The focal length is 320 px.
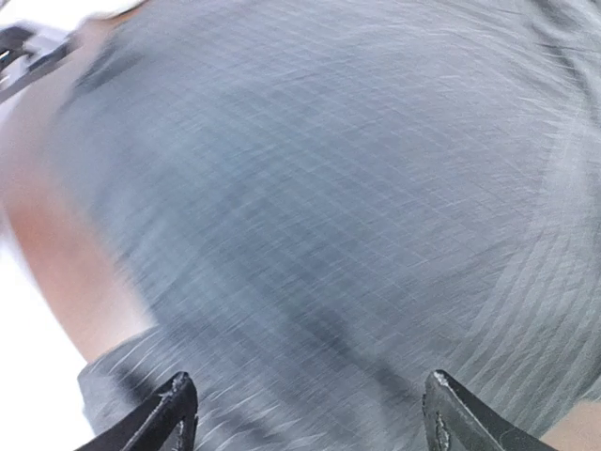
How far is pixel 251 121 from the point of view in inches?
9.92

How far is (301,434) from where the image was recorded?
17.8cm

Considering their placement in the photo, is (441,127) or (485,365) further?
(441,127)

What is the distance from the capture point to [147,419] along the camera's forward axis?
0.062 meters

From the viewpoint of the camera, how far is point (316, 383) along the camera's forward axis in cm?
18.8

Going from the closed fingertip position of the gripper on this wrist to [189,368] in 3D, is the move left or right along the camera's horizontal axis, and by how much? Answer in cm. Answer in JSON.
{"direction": "left", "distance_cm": 8.6}

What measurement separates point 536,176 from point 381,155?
0.121 meters

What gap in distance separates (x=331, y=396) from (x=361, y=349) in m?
0.037

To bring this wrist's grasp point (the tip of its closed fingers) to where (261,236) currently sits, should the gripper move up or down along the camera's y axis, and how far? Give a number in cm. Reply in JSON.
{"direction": "up", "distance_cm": 4.6}

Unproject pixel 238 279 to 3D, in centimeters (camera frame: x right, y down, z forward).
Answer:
(-4.7, 3.9, 21.8)

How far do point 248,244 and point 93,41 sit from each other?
46.7 centimetres

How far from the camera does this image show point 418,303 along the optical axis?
184 millimetres

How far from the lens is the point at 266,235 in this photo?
0.220m

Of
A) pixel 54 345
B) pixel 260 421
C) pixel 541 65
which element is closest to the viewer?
pixel 260 421

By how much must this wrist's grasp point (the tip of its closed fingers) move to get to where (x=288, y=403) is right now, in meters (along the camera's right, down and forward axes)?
(-0.012, 0.064, 0.094)

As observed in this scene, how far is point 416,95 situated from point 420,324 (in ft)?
0.564

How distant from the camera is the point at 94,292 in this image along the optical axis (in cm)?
24.0

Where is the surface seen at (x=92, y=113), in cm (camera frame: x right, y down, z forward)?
(-25.9, -13.5, 31.3)

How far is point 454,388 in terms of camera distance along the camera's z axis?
7.6cm

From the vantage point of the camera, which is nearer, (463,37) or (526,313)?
(526,313)

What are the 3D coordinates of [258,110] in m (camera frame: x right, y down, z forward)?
(-0.039, -0.095, 0.254)

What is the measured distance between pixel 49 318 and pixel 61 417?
10.3cm

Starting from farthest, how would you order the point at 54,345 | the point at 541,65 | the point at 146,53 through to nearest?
the point at 146,53 → the point at 54,345 → the point at 541,65

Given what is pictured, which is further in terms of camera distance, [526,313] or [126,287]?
[126,287]

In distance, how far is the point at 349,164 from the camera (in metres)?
0.222

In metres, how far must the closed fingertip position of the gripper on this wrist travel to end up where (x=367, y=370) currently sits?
0.104

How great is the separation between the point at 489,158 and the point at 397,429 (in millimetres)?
197
